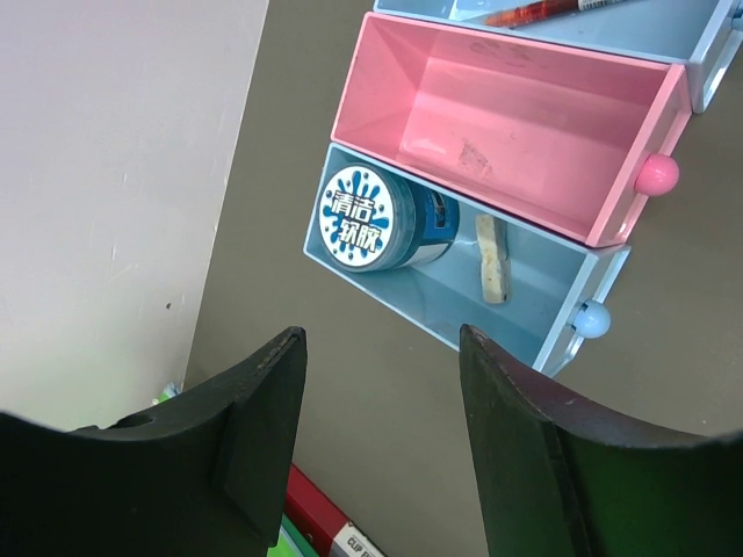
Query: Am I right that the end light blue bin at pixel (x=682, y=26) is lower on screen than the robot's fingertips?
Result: no
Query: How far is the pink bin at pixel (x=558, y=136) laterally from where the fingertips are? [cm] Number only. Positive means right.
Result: 10.4
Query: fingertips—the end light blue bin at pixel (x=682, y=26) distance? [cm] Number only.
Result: 22.3
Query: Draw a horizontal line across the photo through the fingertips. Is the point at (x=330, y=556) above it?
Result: no
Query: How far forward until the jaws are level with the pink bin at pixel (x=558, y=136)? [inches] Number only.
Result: 6.1
